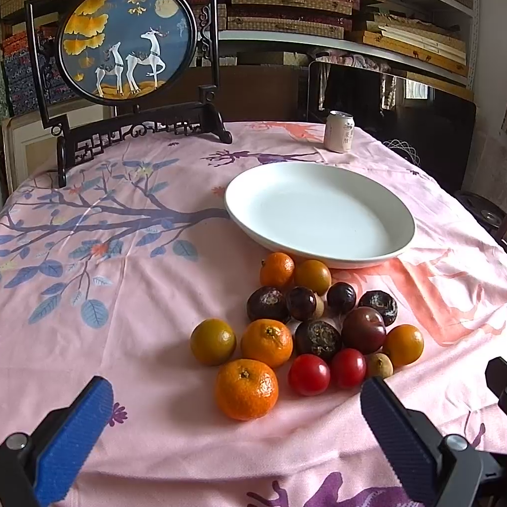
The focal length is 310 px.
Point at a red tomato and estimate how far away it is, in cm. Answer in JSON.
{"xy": [308, 375], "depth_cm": 21.2}
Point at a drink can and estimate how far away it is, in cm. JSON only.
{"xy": [338, 133], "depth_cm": 58.2}
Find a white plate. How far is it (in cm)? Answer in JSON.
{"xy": [335, 216], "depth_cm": 39.8}
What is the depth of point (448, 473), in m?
0.052
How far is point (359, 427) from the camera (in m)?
0.180
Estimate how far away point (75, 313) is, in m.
0.278
